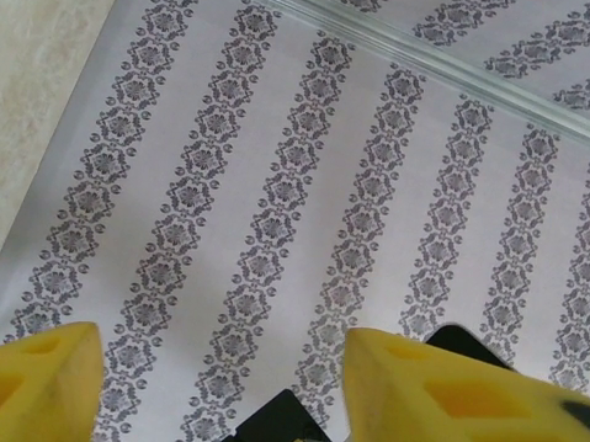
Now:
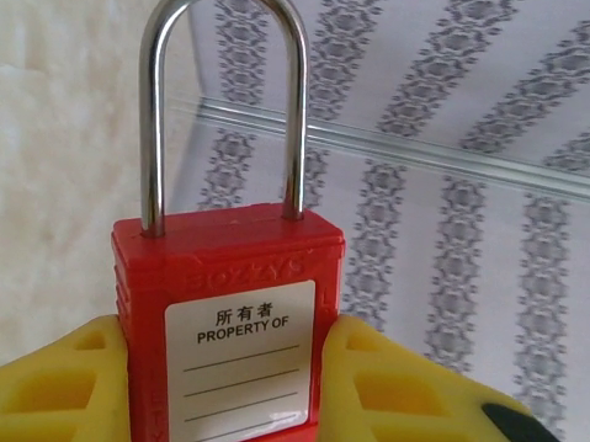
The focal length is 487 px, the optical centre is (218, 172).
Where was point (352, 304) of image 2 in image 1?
[279, 174]
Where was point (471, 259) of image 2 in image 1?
[399, 148]
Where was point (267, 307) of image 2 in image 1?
moved
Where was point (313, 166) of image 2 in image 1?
[262, 27]
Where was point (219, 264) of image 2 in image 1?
moved
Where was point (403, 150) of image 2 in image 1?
[357, 26]
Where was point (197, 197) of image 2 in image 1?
[131, 36]
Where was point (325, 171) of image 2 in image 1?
[274, 34]
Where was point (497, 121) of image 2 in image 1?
[461, 5]
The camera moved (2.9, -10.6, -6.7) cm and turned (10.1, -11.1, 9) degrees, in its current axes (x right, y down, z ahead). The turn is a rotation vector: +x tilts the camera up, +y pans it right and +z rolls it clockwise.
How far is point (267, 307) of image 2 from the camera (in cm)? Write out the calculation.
In image 1: it moved, so can't triangulate
Depth ≈ 8.5 cm
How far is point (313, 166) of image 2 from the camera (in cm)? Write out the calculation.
In image 1: (262, 27)
Lens distortion: small
With the camera's turn undone = (262, 27) rotated by (-10.1, 11.1, -9) degrees = (340, 101)
Parallax in y = 101 − 166 = -65 px
Pixels from centre = 101 − 172 = -71 px
Depth = (focal length × move down − pixels from centre × move ahead) / parallax = (487 × (-10.6) − (-71) × (-6.7)) / (-65) = (-5162.2 − 475.7) / (-65) = -5637.9 / (-65) = 86.7 cm
